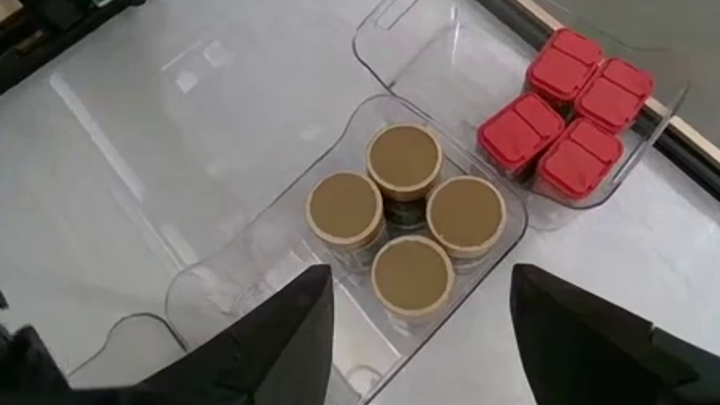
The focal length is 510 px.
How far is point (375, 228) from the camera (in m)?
0.387
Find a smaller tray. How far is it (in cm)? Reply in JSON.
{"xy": [223, 285], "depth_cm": 49.4}
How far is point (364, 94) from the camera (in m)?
0.551
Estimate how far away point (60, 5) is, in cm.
57.2
